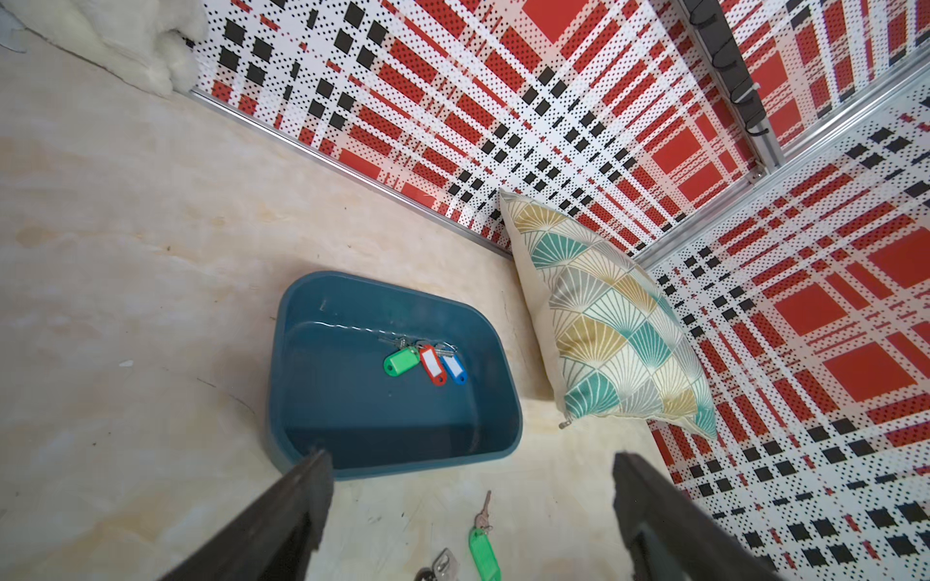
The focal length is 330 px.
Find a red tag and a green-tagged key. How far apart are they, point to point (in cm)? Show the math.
Red tag: at (434, 368), depth ~ 39.4 cm
Green-tagged key: at (402, 361), depth ~ 37.0 cm
Offset in the image plane ~ 3.6 cm
Depth offset = 39.4 - 37.0 = 2.4 cm
Total distance = sqrt(offset in the image plane**2 + depth offset**2) = sqrt(3.6**2 + 2.4**2) = 4.3 cm
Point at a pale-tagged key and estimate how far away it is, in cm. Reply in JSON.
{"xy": [447, 559], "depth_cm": 29.1}
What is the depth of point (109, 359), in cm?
22.4
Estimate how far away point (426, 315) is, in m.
0.39
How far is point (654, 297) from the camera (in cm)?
56.7
